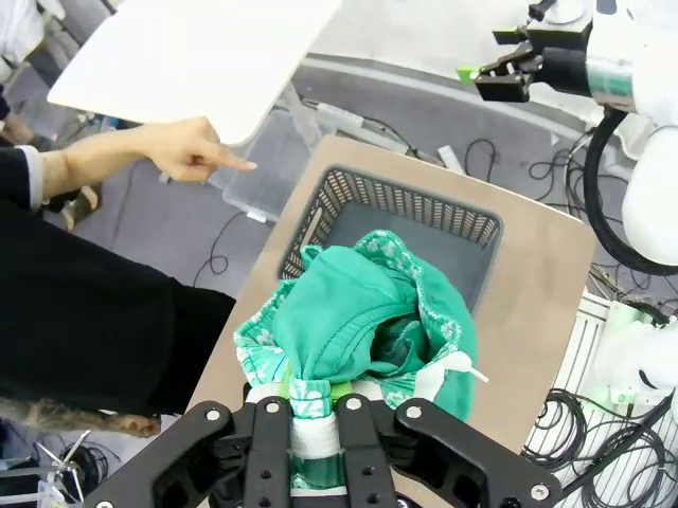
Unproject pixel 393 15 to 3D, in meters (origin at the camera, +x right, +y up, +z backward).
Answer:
(0.217, 0.963, -1.313)

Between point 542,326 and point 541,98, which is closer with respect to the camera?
point 542,326

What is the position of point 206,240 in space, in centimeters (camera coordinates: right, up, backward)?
(-68.3, 8.1, -189.0)

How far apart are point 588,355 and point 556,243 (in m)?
0.20

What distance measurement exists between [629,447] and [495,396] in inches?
13.14

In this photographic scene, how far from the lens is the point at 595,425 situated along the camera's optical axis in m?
0.47

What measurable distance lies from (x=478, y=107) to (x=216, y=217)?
4.730 ft

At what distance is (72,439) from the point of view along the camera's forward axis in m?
1.52

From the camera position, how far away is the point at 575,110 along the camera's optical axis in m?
1.47

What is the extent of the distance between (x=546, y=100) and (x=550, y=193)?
45.1 centimetres

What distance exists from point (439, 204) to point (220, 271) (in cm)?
149.1

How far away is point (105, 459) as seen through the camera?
61.42 inches

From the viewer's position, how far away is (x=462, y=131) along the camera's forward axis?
5.652 feet

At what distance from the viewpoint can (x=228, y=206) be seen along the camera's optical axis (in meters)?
1.92

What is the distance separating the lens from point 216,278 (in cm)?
180.4

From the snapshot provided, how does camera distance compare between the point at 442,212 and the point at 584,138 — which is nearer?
the point at 442,212

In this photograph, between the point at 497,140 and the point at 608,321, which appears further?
the point at 497,140

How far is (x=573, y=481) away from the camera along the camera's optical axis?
0.45 m

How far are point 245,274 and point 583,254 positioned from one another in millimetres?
1469

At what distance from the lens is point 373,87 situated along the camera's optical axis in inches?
70.89

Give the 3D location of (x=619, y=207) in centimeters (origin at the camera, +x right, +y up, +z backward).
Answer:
(120.9, 21.0, -133.9)
